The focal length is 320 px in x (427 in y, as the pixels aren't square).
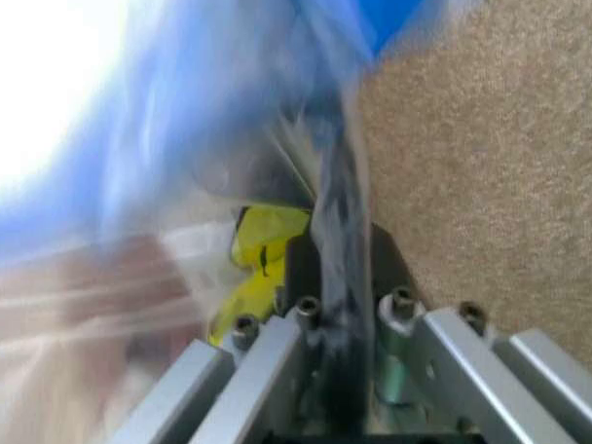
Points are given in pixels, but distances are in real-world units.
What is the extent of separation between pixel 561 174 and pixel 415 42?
15.1 centimetres

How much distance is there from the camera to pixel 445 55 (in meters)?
0.289

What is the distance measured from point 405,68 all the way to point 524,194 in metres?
0.135

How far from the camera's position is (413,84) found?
0.303 meters

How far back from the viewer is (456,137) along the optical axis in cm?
27.9

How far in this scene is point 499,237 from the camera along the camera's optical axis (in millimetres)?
256

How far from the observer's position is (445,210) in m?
0.279

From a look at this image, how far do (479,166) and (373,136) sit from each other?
0.324 feet

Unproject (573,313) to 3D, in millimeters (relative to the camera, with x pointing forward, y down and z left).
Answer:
(228, 50, -203)

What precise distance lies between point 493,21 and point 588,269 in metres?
0.166

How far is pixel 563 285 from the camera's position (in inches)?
9.14

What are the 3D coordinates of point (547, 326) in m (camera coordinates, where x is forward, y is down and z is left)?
(0.236, 0.059, -0.190)

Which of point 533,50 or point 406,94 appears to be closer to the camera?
point 533,50

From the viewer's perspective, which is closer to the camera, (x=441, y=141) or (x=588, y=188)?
(x=588, y=188)

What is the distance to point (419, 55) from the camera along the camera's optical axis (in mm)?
302

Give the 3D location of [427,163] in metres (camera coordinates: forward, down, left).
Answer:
(0.290, -0.041, -0.121)

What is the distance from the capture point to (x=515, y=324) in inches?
9.79

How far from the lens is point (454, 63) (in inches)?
11.20

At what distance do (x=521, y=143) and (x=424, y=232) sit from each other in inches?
3.61
